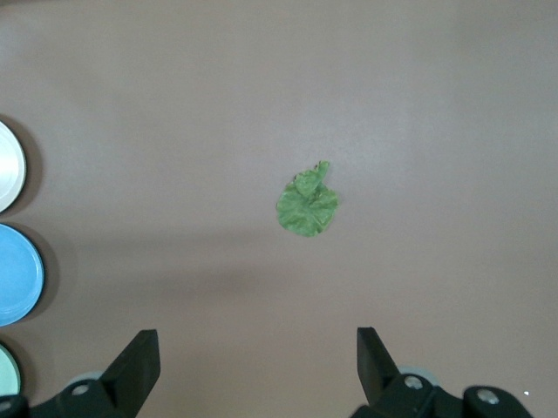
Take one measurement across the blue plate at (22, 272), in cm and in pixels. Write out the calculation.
Physical span ~ 15.7 cm
Edges: (22, 234), (22, 317)
Span in pixels = 317 - 234 = 83 px
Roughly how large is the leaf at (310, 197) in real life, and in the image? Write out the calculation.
Physical span ~ 14.2 cm
Edges: (294, 231), (328, 163)
Span in pixels = sqrt((328 - 294)**2 + (231 - 163)**2) = 76 px
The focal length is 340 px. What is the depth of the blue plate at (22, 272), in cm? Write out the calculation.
Distance = focal length * physical span / span in pixels = 340 * 15.7 / 83 = 64.3 cm
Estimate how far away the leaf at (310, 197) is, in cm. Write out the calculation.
Distance = focal length * physical span / span in pixels = 340 * 14.2 / 76 = 63.5 cm
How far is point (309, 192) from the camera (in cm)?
61.5
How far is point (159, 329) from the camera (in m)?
0.65
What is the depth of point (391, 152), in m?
0.62
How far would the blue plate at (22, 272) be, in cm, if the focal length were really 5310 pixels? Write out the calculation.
Distance = focal length * physical span / span in pixels = 5310 * 15.7 / 83 = 1004.4 cm
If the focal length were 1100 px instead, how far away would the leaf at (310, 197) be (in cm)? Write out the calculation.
Distance = focal length * physical span / span in pixels = 1100 * 14.2 / 76 = 205.5 cm
